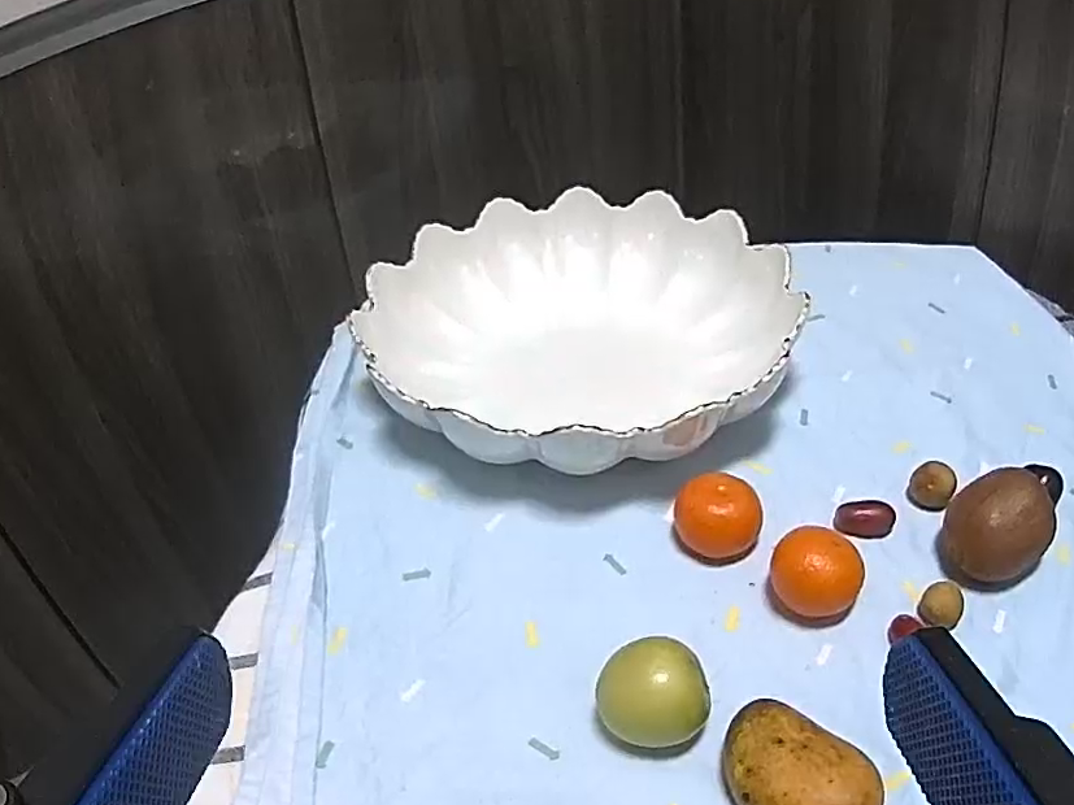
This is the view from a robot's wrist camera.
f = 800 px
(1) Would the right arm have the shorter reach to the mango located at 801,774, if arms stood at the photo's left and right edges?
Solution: yes
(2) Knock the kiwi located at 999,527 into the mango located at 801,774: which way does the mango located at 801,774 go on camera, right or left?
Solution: left
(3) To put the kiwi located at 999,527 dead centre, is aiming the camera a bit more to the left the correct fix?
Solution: no
